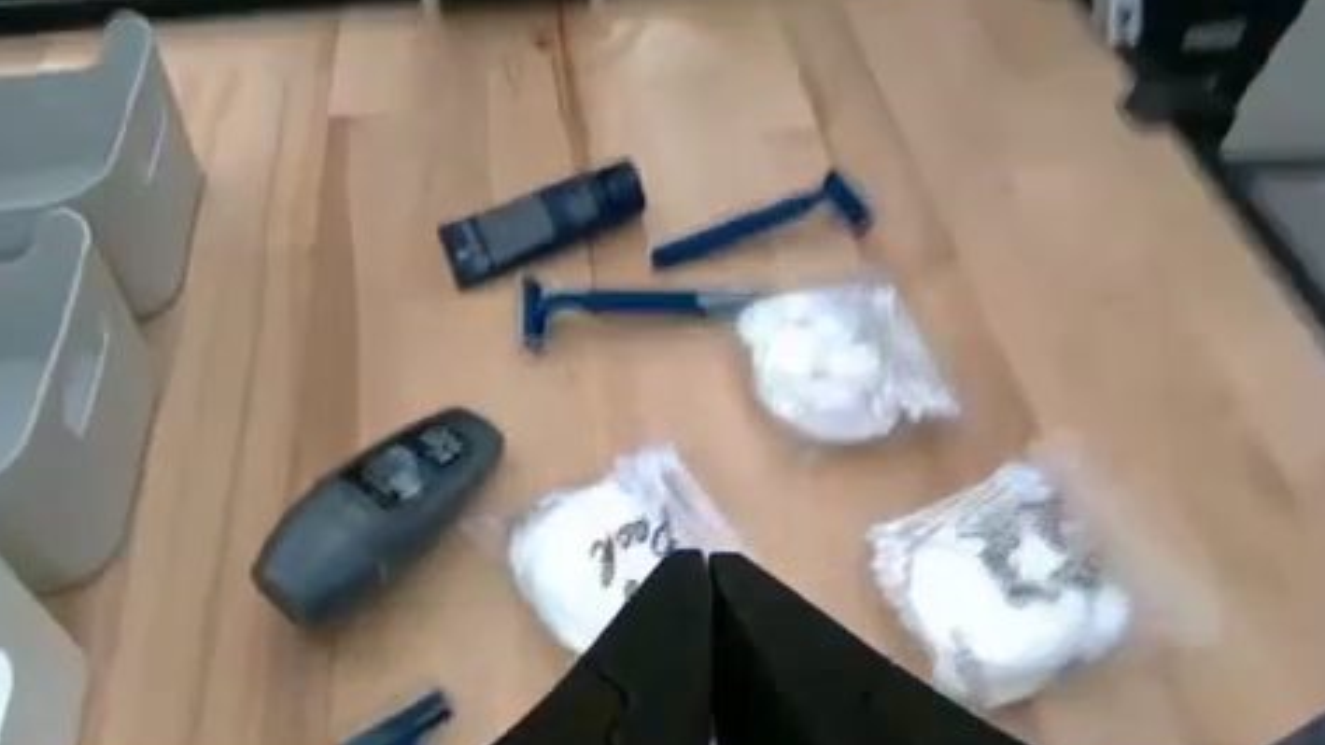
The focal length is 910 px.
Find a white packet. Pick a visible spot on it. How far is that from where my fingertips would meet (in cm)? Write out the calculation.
Where the fingertips would meet: at (710, 600), depth ≈ 11.0 cm
White packet: at (847, 373), depth ≈ 37.9 cm
Ahead = object depth - fingertip depth = 37.9 - 11.0 = 26.9 cm
Right of the fingertips ≈ 8.2 cm
Down from the fingertips ≈ -4.8 cm
Total distance = √(ahead² + right² + down²) = √(26.9² + 8.2² + (-4.8)²) = 28.5 cm
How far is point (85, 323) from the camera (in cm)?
34.1
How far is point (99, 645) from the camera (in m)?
0.340
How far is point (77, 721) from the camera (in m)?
0.318
